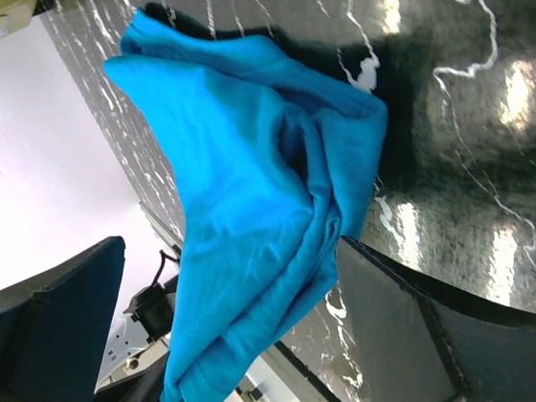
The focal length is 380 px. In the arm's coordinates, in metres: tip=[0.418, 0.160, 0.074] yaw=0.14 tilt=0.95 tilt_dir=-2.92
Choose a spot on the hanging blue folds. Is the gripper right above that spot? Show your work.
Hanging blue folds: pixel (249, 207)
Spot straight below the gripper: (281, 206)
Gap right in the image ≈ -0.015 m
Gap up in the image ≈ -0.015 m
Image right, in the arm's axes = (cos(yaw), sin(yaw)) = (cos(0.14), sin(0.14)) = (0.990, 0.140)
Image up, in the arm's axes = (-sin(yaw), cos(yaw)) = (-0.140, 0.990)
Move = gap right × image right + gap up × image up = -0.015 × (0.990, 0.140) + (-0.015) × (-0.140, 0.990) = (-0.013, -0.017) m
Goal = tip + move = (0.418, 0.160) + (-0.013, -0.017) = (0.405, 0.143) m
Length of the move = √((-0.013)² + (-0.017)²) = 0.021 m
Lined up (within 0.02 m)? 0.021 ≥ 0.02, so no
